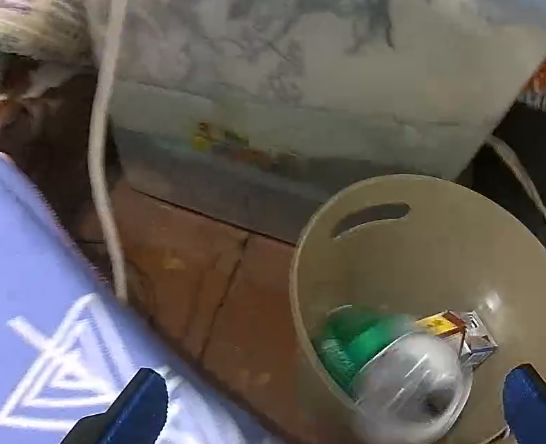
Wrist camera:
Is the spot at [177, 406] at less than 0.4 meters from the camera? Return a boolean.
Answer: True
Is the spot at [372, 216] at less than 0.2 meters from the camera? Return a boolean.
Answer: False
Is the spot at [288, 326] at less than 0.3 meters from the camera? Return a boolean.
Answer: False
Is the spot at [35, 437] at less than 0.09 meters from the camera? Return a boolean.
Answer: False
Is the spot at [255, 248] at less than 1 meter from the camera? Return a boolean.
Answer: True
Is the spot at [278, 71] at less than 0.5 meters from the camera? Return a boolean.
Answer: True
